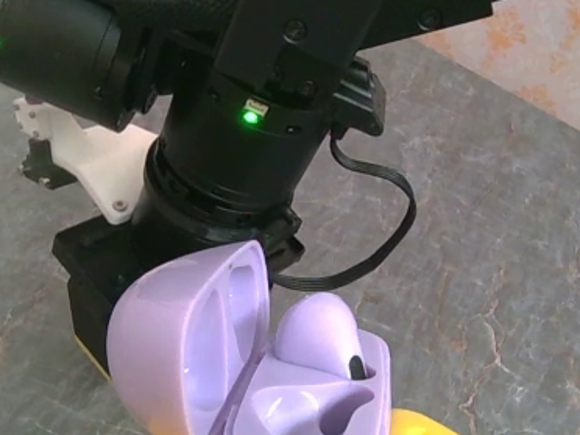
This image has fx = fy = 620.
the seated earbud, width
Approx. 0.5 in
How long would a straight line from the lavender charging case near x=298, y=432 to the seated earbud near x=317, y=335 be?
Approx. 0.6 in
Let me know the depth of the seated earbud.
Approx. 3.5 in
